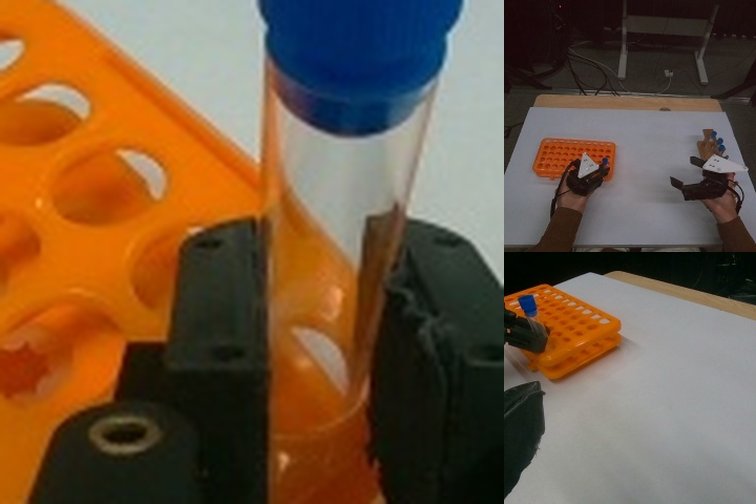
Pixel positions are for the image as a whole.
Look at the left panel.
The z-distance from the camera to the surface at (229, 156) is 141 mm.
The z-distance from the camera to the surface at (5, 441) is 108 mm.
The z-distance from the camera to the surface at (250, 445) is 76 mm.
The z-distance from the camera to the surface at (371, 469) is 93 mm.
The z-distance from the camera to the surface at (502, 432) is 75 mm.
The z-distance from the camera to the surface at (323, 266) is 76 mm.
